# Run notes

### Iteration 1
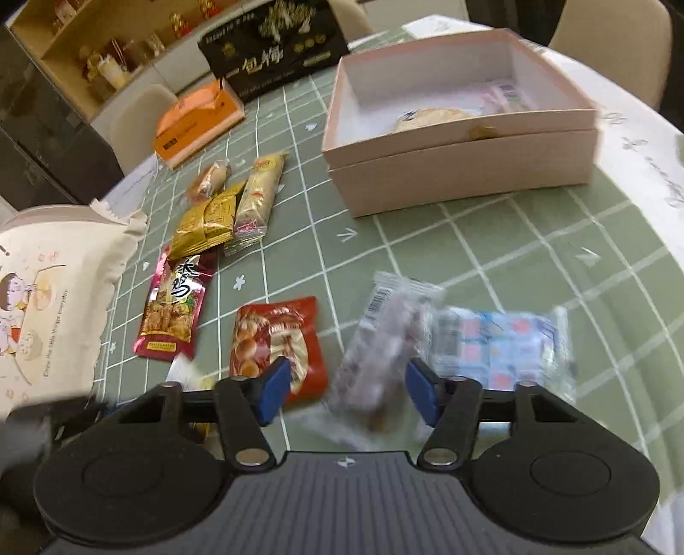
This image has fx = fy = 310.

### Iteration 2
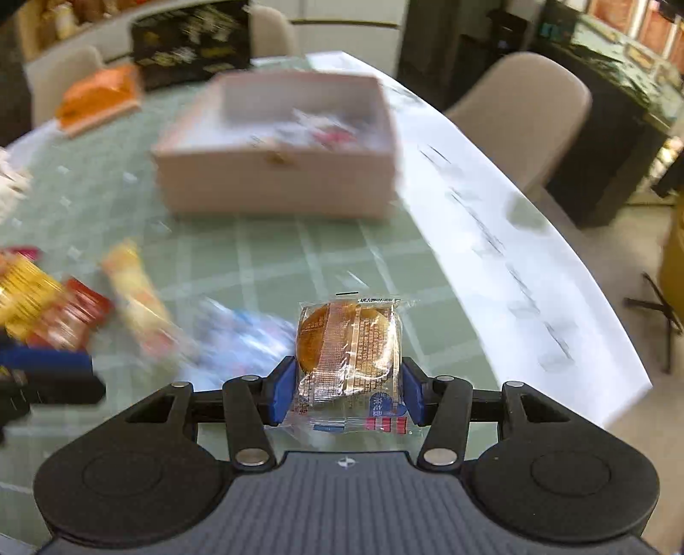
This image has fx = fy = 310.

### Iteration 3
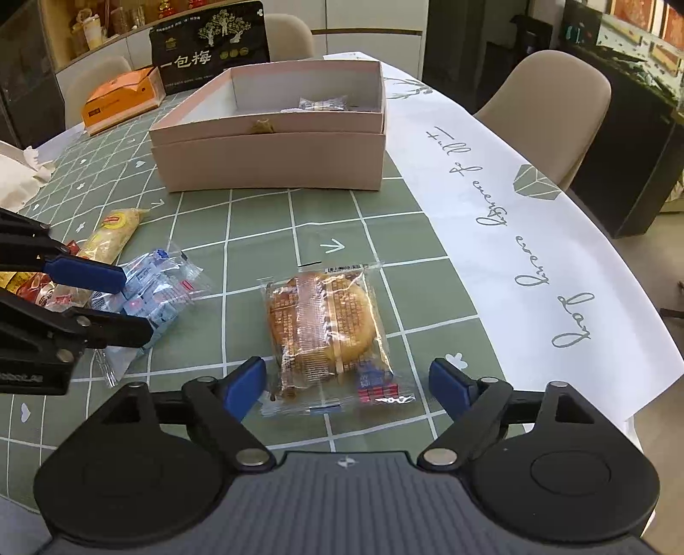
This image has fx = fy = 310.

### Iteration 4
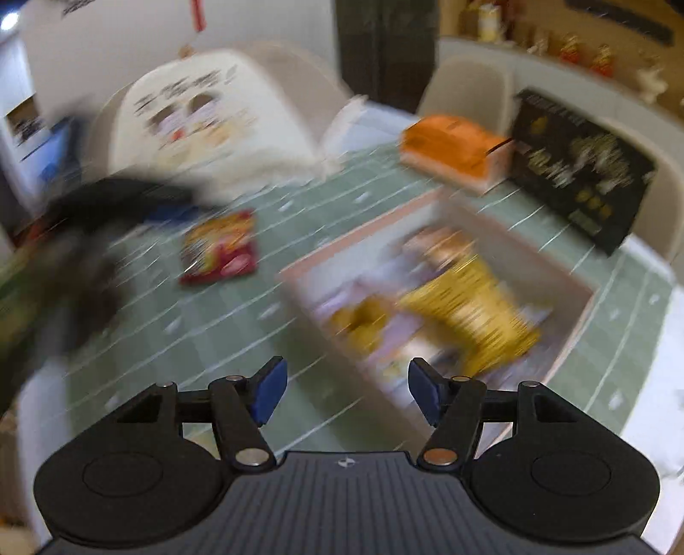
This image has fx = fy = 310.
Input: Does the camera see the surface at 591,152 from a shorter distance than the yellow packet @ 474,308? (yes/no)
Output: No.
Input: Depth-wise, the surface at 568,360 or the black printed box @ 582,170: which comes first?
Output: The surface at 568,360.
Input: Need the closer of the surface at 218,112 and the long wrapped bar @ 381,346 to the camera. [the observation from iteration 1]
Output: The long wrapped bar @ 381,346.
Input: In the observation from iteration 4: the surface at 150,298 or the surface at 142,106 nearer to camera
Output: The surface at 150,298.
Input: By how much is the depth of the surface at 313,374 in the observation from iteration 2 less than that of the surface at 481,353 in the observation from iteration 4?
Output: 88 millimeters.
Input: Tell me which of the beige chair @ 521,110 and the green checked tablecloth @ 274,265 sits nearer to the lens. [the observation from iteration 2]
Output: The green checked tablecloth.
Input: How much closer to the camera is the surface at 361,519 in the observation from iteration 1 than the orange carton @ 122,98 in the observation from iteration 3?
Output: 345 millimeters.
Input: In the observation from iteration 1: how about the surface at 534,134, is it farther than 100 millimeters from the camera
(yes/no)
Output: Yes.
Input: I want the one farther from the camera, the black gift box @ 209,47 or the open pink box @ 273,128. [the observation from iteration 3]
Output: The black gift box.
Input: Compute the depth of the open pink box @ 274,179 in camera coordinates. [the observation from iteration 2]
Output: 235 millimeters.
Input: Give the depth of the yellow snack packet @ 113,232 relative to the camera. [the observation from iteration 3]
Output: 203 millimeters.
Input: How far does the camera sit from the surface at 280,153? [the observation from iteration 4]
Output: 455 millimeters.
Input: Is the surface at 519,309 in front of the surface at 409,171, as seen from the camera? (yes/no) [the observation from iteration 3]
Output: Yes.
